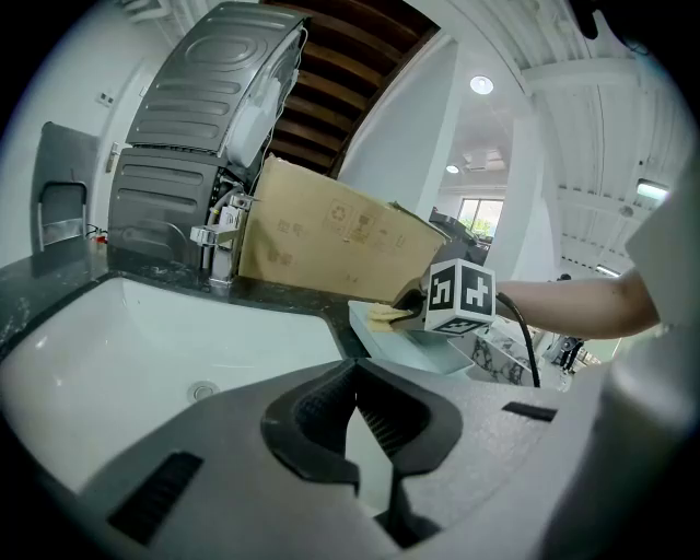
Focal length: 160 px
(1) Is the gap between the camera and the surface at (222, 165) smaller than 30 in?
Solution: yes
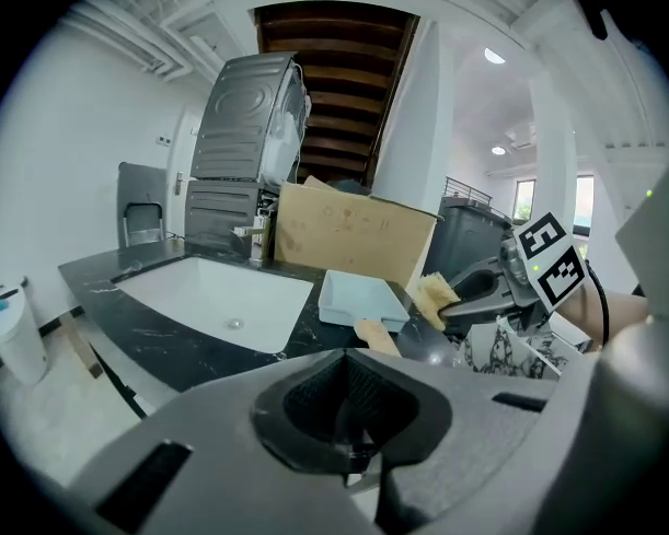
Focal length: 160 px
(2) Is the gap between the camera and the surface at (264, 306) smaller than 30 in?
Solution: yes
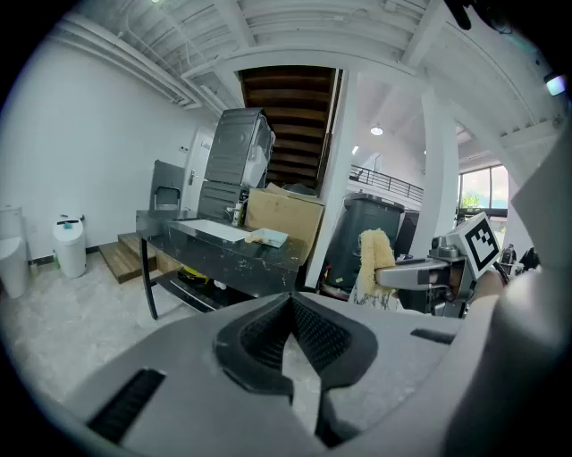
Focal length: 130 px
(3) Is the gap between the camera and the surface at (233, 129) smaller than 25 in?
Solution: no
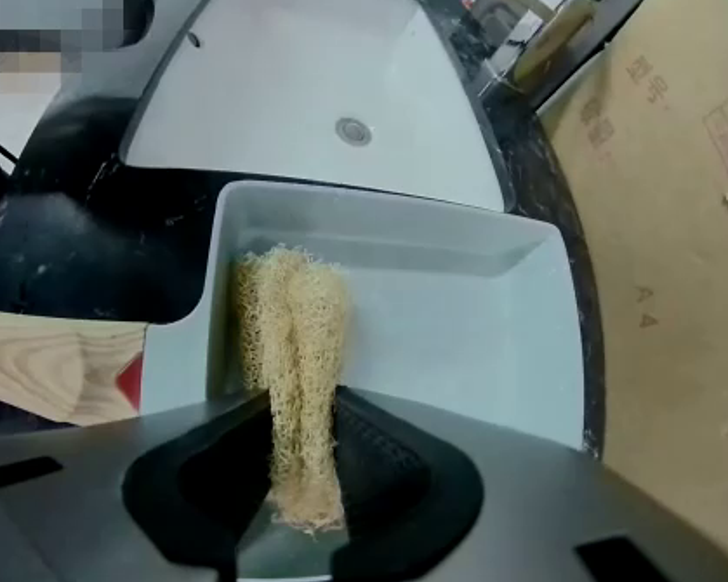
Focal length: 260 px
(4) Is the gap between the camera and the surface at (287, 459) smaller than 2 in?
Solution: no
